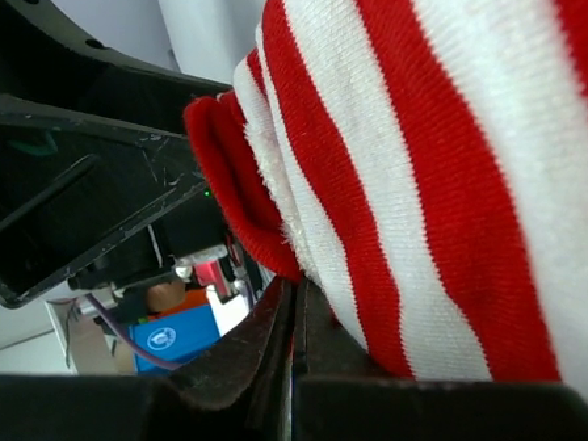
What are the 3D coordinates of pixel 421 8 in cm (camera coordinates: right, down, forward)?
(1.5, -2.5, 6.0)

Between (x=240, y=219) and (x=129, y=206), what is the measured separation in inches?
1.56

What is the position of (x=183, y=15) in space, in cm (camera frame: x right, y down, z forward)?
(-7.9, -14.8, 37.4)

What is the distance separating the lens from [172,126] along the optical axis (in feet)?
0.638

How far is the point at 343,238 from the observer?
0.098m

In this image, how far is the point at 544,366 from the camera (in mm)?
63

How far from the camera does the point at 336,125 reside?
0.284 ft

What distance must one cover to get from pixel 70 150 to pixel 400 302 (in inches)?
4.51

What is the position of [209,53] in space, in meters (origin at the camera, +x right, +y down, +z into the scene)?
(-0.049, -0.097, 0.302)

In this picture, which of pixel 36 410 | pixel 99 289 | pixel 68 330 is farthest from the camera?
pixel 68 330

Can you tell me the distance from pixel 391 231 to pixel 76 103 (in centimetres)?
16.7

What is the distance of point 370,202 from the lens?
0.085 metres

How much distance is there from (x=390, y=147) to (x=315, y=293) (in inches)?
2.23

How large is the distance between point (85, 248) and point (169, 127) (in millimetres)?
56

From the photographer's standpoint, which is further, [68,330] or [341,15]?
[68,330]

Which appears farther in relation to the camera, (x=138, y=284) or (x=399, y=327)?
(x=138, y=284)

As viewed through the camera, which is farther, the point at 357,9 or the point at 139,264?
the point at 139,264

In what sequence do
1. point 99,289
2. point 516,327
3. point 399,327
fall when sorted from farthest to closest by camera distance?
point 99,289 → point 399,327 → point 516,327

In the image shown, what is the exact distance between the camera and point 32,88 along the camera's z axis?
0.210 meters

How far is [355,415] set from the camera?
32mm

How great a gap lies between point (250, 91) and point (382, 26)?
6.3 centimetres

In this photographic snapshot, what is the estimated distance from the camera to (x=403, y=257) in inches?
3.19

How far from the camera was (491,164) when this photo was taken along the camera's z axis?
2.36 inches
